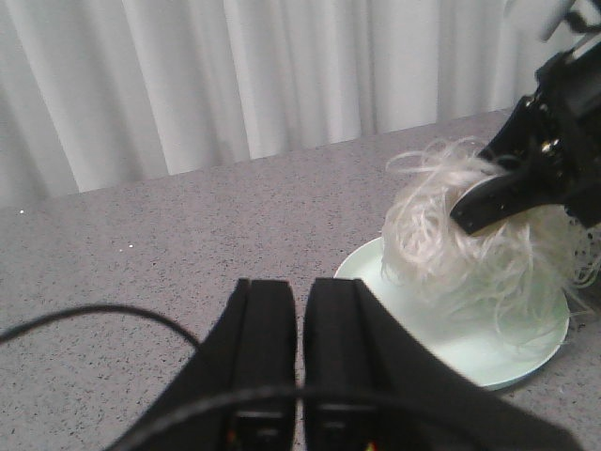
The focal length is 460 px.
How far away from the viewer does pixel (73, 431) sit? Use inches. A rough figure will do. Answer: Pixel (73, 431) sits about 13 inches away.
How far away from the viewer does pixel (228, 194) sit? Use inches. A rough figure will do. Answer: Pixel (228, 194) sits about 25 inches away.
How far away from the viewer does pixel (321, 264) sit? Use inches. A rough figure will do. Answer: Pixel (321, 264) sits about 18 inches away.
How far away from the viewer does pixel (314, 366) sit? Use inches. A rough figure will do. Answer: Pixel (314, 366) sits about 3 inches away.
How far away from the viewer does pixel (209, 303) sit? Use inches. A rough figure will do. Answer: Pixel (209, 303) sits about 17 inches away.
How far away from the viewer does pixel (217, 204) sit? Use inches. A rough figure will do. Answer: Pixel (217, 204) sits about 24 inches away.
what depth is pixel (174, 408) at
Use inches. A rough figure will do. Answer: 3 inches from the camera.
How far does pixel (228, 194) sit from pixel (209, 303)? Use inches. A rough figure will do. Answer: Roughly 9 inches.
